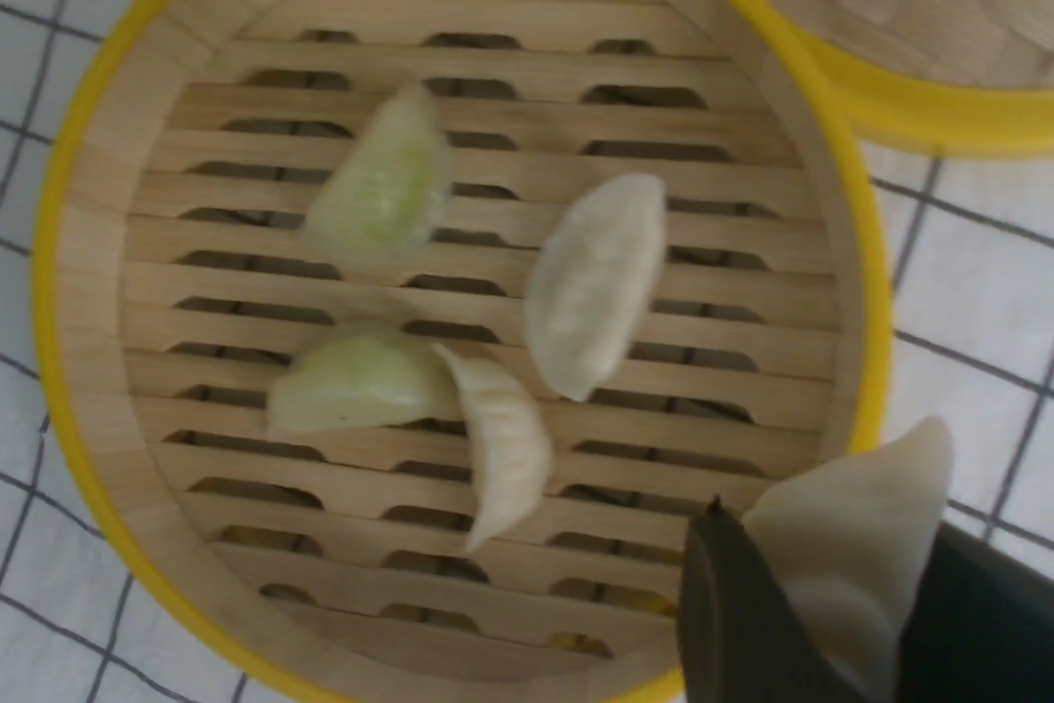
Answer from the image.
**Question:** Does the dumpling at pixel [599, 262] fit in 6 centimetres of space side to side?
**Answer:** yes

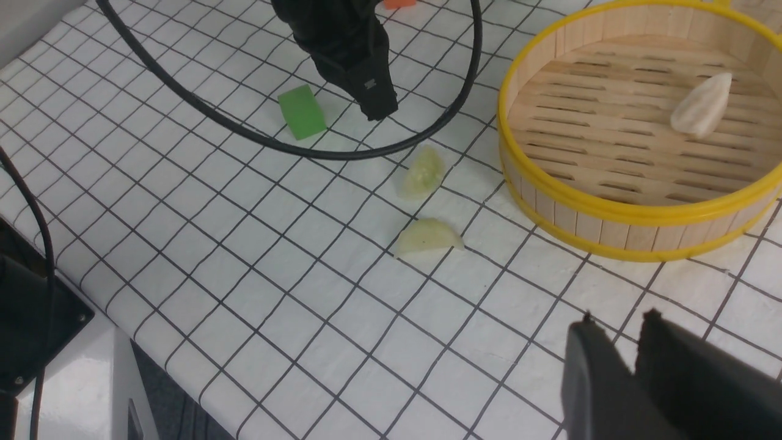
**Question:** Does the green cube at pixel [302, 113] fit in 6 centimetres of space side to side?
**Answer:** yes

